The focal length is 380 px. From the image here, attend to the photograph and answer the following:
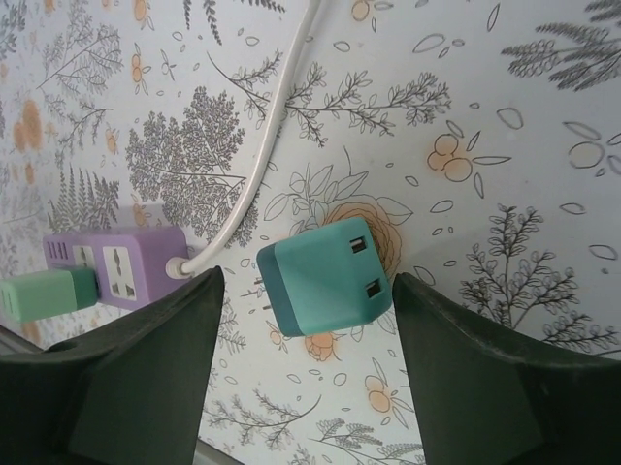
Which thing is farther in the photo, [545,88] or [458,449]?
[545,88]

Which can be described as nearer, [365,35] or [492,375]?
[492,375]

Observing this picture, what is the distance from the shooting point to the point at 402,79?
0.461 feet

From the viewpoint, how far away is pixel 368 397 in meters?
0.175

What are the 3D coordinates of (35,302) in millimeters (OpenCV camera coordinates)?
(-170, 44, 231)

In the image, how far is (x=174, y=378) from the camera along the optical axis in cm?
9.7

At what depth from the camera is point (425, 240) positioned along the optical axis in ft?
0.477

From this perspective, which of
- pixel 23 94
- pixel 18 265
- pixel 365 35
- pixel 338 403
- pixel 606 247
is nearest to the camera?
pixel 606 247

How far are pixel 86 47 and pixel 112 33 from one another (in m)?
0.039

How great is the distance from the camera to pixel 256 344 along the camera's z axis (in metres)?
0.217

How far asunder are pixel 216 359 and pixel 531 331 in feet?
0.604

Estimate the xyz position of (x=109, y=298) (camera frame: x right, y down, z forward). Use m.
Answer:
(-0.136, 0.046, 0.254)

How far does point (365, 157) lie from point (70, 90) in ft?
0.899

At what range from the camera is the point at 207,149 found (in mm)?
213

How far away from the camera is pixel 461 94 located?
129 mm

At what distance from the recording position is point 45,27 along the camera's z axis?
0.310m

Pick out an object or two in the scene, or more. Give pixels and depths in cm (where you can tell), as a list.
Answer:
- purple socket strip (116, 262): 23.8 cm
- white cable (263, 165)
- teal plug (325, 281): 14.4 cm

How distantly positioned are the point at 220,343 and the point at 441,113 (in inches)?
7.23
